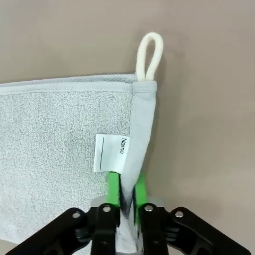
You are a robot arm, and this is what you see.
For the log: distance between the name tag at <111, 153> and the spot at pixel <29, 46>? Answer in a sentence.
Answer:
From the name tag at <111, 153> to the spot at pixel <29, 46> it is 114mm.
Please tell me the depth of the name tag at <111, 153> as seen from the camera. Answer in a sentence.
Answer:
The camera sees the name tag at <111, 153> at a depth of 148mm.
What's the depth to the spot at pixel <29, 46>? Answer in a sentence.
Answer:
The camera is separated from the spot at pixel <29, 46> by 141mm.
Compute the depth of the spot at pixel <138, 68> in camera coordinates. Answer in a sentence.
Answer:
From the lens, the spot at pixel <138, 68> is about 132mm away.
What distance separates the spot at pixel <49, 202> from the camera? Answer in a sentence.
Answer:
In this image, the depth of the spot at pixel <49, 202> is roughly 160mm.
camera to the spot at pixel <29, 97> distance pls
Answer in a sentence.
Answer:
From the look of it, the spot at pixel <29, 97> is 143mm from the camera.
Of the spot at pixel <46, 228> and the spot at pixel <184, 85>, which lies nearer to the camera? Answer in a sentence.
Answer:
Of the spot at pixel <46, 228> and the spot at pixel <184, 85>, the shallower in depth is the spot at pixel <46, 228>.
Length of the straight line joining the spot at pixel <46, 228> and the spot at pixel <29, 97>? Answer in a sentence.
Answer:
Going straight from the spot at pixel <46, 228> to the spot at pixel <29, 97> covers 105mm.
